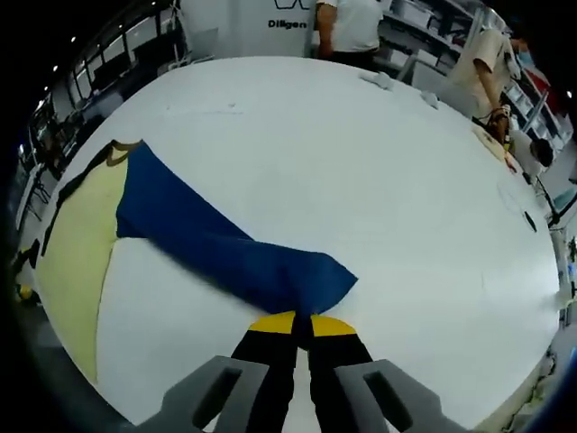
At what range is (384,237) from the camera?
8.37 inches

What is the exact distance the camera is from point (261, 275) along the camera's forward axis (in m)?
0.143

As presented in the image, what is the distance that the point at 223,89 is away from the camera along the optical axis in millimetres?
384

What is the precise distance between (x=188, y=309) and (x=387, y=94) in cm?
72.1

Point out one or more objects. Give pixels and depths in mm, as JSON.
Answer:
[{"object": "blue sleeve", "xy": [225, 253], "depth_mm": 156}]

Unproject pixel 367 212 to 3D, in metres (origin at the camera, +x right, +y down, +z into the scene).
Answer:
(0.085, -0.017, 0.227)

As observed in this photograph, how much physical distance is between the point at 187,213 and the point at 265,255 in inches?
4.45

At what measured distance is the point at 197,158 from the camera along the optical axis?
0.251 meters

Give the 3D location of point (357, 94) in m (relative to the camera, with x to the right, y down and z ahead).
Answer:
(0.162, -0.365, 0.418)

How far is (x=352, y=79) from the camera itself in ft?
1.605

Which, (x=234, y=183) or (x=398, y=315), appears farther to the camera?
(x=234, y=183)

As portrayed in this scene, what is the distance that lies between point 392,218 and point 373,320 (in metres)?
0.130

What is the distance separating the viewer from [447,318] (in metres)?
0.166

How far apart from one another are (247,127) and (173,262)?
24.8 cm

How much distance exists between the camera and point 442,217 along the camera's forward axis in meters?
0.238

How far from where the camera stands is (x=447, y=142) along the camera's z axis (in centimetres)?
37.2

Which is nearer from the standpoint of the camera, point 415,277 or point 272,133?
point 415,277

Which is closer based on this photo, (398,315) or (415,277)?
(398,315)
